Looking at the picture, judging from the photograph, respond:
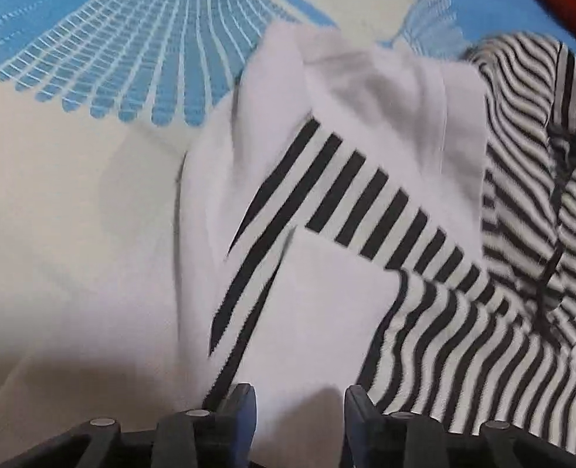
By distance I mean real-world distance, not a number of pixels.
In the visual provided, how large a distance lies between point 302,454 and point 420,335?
8.6cm

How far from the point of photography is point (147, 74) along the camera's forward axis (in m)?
0.211

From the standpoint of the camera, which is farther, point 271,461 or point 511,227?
point 511,227

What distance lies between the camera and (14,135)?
0.573ft

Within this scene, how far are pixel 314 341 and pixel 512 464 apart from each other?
0.420 feet

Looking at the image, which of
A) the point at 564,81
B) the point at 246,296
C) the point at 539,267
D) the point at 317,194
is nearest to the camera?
the point at 246,296

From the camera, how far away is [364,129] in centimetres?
24.6

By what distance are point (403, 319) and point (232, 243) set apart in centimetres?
9.3

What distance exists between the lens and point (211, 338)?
0.582 feet

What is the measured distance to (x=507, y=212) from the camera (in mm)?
257

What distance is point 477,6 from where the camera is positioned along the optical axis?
1.286ft

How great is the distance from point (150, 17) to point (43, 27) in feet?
0.203

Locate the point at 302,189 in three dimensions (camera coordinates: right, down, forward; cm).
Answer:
(0.7, -2.2, 21.7)

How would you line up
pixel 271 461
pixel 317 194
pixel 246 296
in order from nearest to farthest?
pixel 271 461 → pixel 246 296 → pixel 317 194

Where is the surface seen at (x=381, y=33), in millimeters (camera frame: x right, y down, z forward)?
(67, -151, 295)

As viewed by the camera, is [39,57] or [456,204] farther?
[456,204]

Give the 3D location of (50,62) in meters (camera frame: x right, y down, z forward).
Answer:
(-0.123, -0.093, 0.192)

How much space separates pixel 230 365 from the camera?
175mm

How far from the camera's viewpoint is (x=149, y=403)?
0.162 meters

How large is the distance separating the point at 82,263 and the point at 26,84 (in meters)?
0.101

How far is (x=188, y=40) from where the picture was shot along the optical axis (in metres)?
0.227

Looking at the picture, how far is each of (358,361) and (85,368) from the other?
121 mm

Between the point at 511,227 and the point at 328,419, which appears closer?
the point at 328,419
